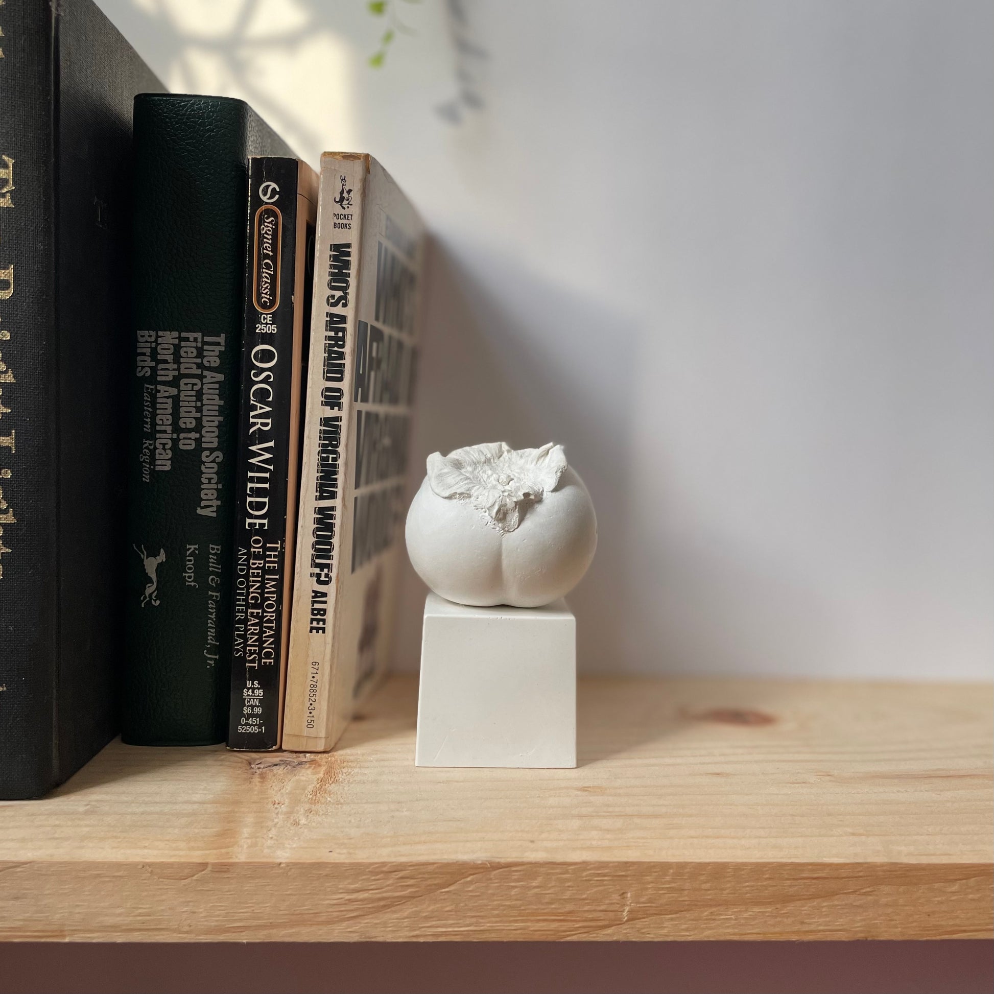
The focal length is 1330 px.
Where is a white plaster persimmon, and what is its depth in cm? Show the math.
Position in the image: (502, 525)
Edges: (406, 525), (595, 527)
Span in the image = √((595 - 406)² + (527 - 525)²) = 189 px
Physical span ≈ 5.6 cm
Depth = focal length · physical span / span in the image = 1330 · 5.6 / 189 = 39.4 cm
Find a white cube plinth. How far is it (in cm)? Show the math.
Position in the image: (498, 685)
Edges: (494, 764), (500, 607)
Span in the image = √((500 - 494)² + (764 - 607)²) = 157 px
Physical span ≈ 4.7 cm
Depth = focal length · physical span / span in the image = 1330 · 4.7 / 157 = 39.8 cm
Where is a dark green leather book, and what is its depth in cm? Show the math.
Position in the image: (187, 411)
Edges: (172, 744), (197, 98)
Span in the image = √((197 - 172)² + (744 - 98)²) = 646 px
Physical span ≈ 19.3 cm
Depth = focal length · physical span / span in the image = 1330 · 19.3 / 646 = 39.7 cm
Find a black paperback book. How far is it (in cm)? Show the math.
Position in the image: (271, 442)
Edges: (256, 749), (283, 160)
Span in the image = √((283 - 256)² + (749 - 160)²) = 590 px
Physical span ≈ 17.5 cm
Depth = focal length · physical span / span in the image = 1330 · 17.5 / 590 = 39.4 cm
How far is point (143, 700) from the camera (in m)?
0.407
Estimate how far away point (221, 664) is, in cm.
41.0
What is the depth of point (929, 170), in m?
0.487
